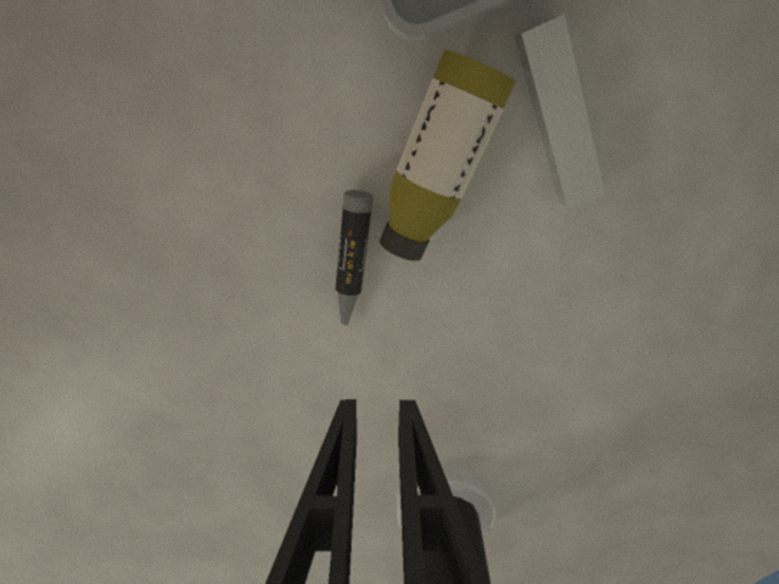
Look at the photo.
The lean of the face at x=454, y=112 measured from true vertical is 75 degrees.
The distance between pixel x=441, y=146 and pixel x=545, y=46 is 8 cm.
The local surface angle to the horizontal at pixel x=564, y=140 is 0 degrees.
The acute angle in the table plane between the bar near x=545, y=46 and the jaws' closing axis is 66 degrees.
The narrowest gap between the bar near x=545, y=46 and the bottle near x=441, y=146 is 1 cm.
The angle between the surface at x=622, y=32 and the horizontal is 0 degrees.
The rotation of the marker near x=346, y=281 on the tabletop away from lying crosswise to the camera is 82 degrees.
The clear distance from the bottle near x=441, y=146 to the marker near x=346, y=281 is 1 cm.
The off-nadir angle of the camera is 26 degrees.
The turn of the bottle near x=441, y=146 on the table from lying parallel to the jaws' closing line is 69 degrees.
